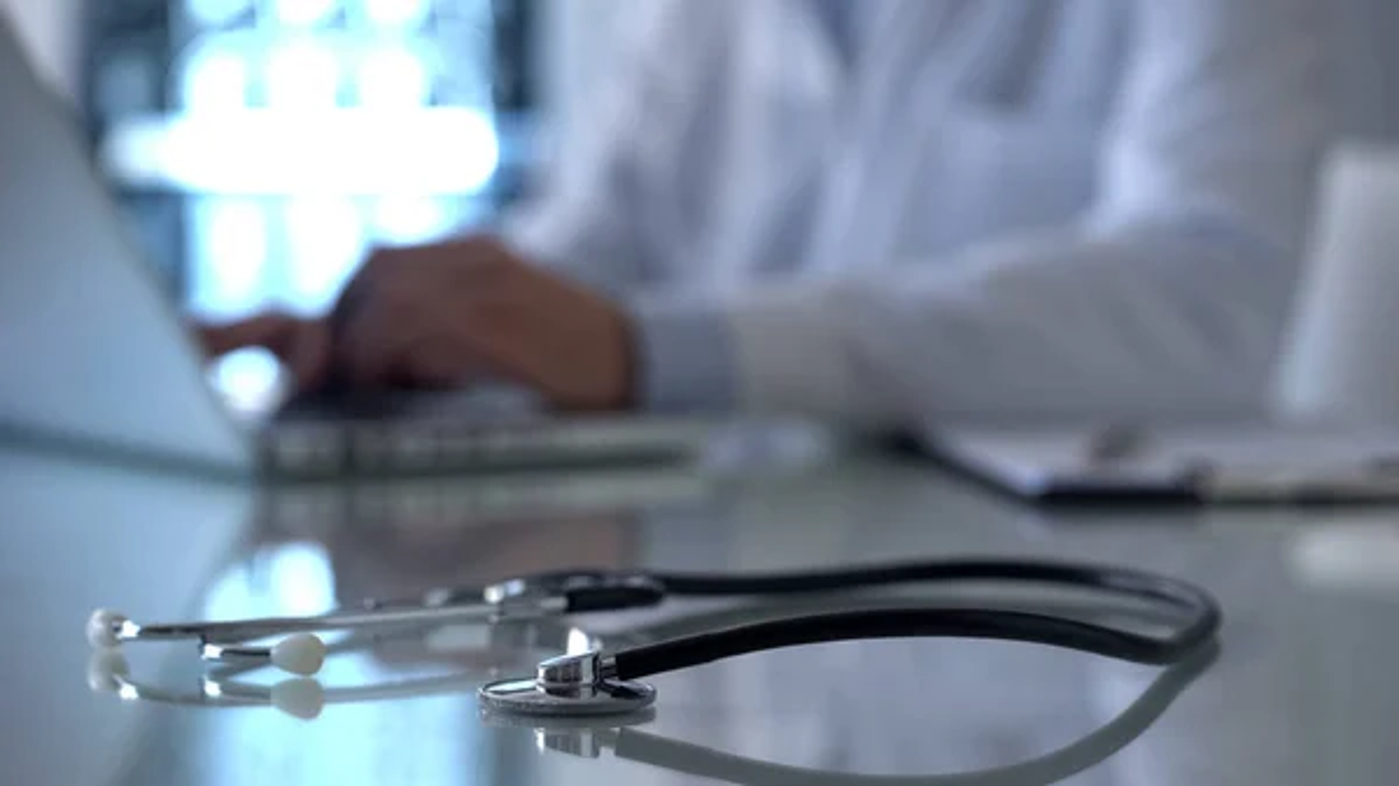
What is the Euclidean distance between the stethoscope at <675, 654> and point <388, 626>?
~14.0 cm

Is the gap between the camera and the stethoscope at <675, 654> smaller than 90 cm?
yes

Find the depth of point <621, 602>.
~82.1 cm

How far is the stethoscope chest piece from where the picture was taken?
~66.7 cm

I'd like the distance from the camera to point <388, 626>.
~78.4 cm

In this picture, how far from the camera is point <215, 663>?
~74.1 cm

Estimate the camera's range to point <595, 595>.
~81.4 cm

